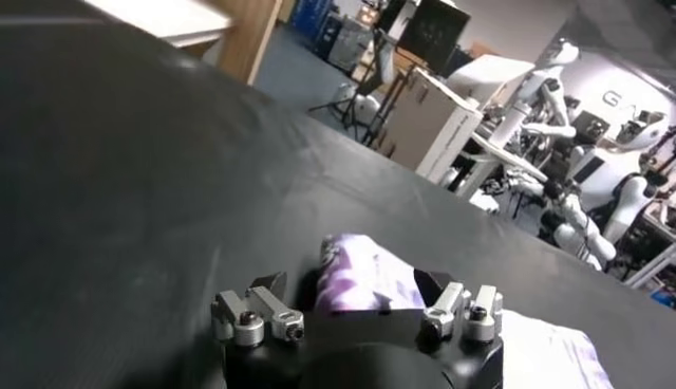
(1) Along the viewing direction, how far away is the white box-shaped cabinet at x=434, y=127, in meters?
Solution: 1.351 m.
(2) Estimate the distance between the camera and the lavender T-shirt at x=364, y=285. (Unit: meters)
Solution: 0.245 m.
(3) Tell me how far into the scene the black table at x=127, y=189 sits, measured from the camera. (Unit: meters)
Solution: 0.252 m.
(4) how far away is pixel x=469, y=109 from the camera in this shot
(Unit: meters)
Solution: 1.250 m.
